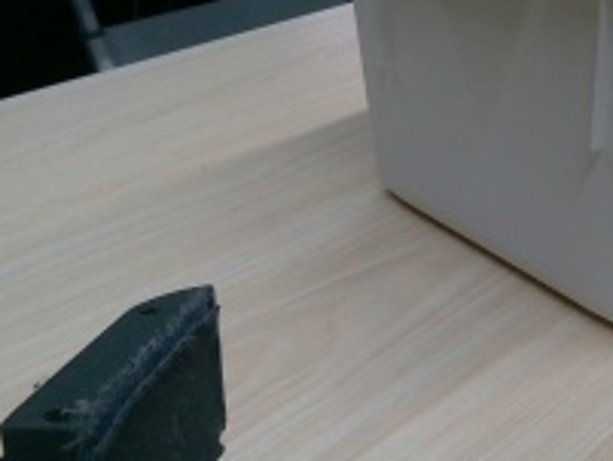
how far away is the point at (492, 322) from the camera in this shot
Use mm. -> 236 mm
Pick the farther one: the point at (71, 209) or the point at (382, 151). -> The point at (71, 209)
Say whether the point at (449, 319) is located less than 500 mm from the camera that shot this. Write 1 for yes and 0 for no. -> 1
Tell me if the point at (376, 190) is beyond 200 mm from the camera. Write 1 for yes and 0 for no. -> 1
